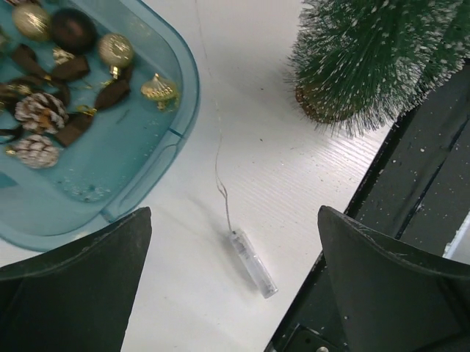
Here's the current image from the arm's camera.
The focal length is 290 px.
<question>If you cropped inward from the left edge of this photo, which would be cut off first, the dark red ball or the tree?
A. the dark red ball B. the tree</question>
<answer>A</answer>
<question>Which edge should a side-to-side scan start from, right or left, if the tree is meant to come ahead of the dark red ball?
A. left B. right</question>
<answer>B</answer>
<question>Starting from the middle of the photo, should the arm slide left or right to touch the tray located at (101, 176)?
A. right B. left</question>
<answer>B</answer>
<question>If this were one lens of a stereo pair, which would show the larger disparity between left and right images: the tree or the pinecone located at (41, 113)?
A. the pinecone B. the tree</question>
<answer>B</answer>
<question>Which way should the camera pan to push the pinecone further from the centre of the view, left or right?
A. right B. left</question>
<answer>A</answer>
